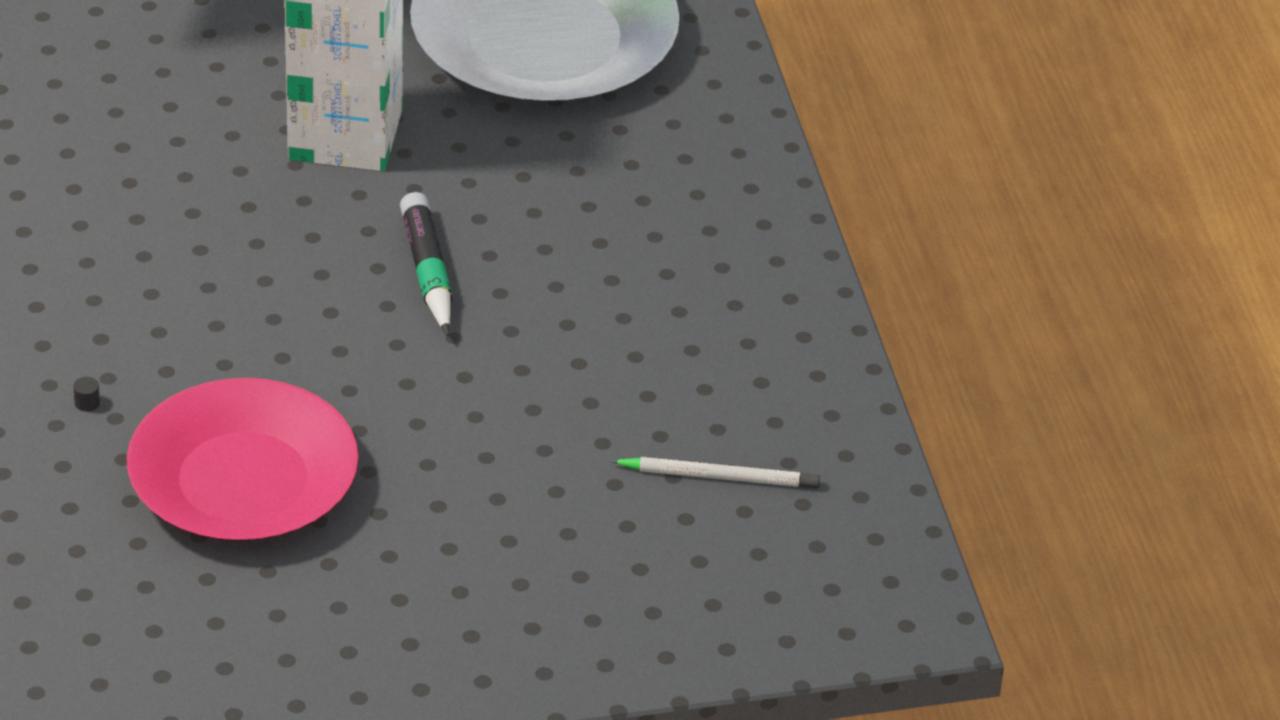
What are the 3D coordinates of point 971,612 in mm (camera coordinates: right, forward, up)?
(201, 2592, -153)

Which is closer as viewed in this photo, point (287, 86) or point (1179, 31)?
point (287, 86)

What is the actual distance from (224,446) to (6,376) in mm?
155

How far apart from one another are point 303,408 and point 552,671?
258mm

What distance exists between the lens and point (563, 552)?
8.582 feet

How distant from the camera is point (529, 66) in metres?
2.951

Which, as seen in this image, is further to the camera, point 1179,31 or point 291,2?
point 1179,31

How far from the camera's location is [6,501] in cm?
262.9

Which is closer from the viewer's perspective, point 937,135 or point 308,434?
point 308,434

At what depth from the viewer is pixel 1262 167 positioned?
12.864ft

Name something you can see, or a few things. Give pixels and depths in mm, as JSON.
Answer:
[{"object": "plate", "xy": [242, 458], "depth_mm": 2658}, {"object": "marker", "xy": [427, 257], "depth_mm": 2780}]

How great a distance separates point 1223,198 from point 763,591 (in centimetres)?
139.7

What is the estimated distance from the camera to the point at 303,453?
266.2 cm

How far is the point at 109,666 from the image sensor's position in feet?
8.307

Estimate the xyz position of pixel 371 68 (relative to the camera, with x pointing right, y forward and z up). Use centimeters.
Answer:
(-17.7, 280.9, 19.2)

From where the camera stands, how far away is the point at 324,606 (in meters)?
2.575

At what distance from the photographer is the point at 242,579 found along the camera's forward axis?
101.90 inches

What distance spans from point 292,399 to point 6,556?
0.210 meters
